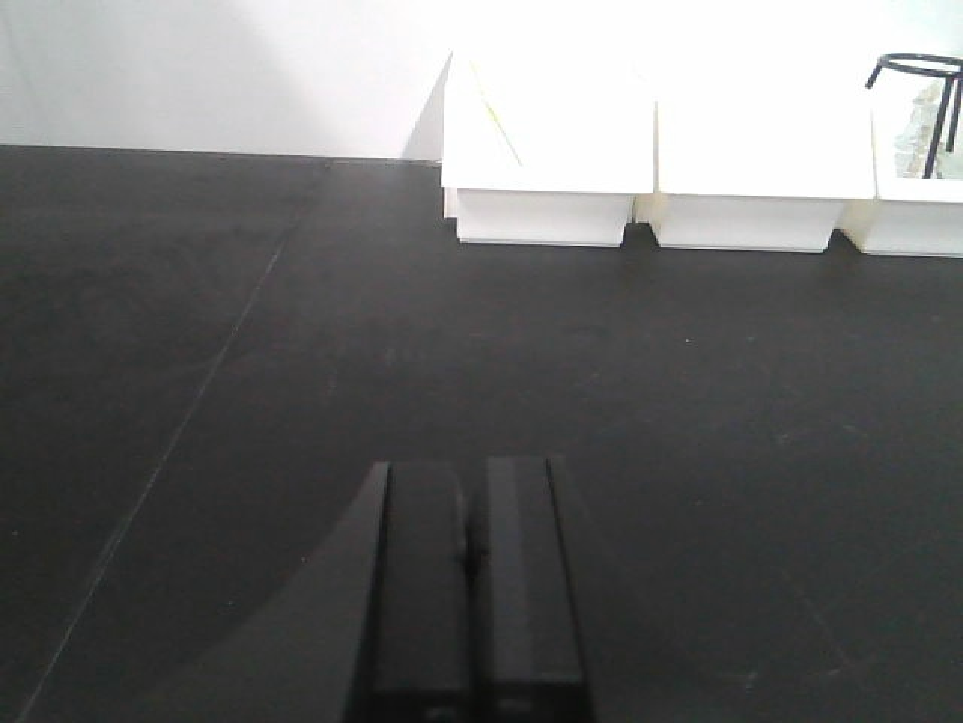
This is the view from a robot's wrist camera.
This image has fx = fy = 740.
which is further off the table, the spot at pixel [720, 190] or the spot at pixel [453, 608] the spot at pixel [453, 608]
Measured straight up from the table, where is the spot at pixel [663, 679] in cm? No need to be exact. about 18 centimeters
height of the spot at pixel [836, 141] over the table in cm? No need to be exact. about 9 centimeters
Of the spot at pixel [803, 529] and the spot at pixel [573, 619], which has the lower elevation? the spot at pixel [803, 529]
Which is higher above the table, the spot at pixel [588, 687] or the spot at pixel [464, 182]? the spot at pixel [588, 687]
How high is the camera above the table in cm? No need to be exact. about 24 centimeters
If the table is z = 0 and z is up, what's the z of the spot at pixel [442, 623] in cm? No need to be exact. about 17 centimeters
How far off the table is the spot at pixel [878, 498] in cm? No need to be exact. about 0 centimeters
